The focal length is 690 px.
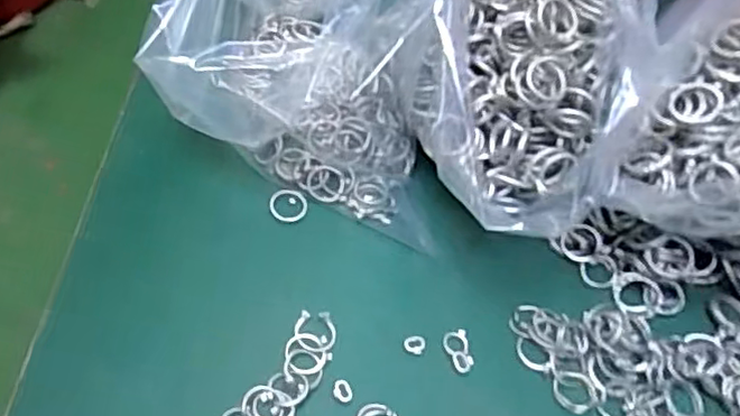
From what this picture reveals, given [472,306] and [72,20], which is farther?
[72,20]

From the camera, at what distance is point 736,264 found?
41.5cm

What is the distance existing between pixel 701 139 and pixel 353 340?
0.200m

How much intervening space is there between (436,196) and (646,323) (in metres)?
0.132

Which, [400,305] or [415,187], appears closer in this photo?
[400,305]

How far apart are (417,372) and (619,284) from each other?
13.0 cm

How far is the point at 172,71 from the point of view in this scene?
372mm

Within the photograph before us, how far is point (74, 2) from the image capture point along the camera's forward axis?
1448mm

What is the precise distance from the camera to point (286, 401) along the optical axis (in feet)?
1.138

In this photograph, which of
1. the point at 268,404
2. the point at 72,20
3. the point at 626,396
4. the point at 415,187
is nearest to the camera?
the point at 268,404

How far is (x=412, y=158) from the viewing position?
433 mm

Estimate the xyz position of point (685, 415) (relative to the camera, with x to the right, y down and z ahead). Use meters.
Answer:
(0.157, 0.106, 0.384)

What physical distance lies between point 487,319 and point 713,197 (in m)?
0.125

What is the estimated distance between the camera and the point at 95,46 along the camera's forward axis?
1446mm

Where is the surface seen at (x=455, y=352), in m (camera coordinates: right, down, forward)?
(0.043, 0.077, 0.382)

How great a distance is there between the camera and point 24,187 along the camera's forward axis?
1204mm

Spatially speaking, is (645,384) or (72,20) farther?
(72,20)

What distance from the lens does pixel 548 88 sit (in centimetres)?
38.1

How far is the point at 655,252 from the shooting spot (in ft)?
1.353

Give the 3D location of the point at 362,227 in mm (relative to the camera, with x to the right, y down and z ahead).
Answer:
(-6, 11, 418)

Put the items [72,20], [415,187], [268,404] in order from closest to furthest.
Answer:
1. [268,404]
2. [415,187]
3. [72,20]

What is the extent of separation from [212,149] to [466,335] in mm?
185

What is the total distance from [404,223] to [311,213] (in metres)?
0.056
